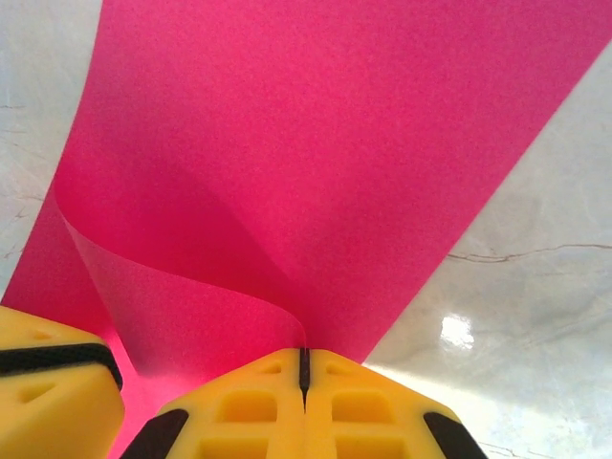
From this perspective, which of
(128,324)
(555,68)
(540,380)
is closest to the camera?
(555,68)

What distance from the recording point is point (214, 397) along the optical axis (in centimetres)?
6.8

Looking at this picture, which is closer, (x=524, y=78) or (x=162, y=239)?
(x=524, y=78)

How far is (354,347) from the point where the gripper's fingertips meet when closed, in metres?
0.014

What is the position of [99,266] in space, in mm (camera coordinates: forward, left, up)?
(110, 59, -10)

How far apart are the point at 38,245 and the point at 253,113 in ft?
0.272

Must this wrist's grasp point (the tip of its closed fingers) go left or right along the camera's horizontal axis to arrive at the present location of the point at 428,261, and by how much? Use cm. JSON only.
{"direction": "right", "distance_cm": 2.7}

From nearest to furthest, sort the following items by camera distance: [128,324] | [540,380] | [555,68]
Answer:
[555,68], [540,380], [128,324]

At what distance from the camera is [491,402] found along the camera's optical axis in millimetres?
93

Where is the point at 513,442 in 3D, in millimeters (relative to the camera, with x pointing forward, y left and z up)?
(95, -54, -54)

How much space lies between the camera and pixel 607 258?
0.245 feet

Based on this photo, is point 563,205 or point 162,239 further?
point 162,239

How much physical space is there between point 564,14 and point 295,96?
5.0cm

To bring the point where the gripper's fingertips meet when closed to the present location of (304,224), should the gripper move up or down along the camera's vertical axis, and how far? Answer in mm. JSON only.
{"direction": "up", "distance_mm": 37}

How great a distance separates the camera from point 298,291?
0.094 metres

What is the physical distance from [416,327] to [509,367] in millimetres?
23

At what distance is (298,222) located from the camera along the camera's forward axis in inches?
3.50

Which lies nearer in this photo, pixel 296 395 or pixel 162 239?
pixel 296 395

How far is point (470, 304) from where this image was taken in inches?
3.38

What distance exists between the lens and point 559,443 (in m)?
0.092

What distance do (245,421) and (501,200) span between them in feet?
0.223

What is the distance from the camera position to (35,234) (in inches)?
4.47

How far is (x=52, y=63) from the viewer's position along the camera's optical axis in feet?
0.310

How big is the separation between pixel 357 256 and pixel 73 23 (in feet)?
0.288

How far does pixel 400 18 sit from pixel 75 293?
0.116 m

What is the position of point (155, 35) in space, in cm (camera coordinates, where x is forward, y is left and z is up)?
(8.4, 3.3, 4.4)

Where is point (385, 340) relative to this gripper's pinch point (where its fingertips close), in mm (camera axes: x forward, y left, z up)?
(2, -20, 7)
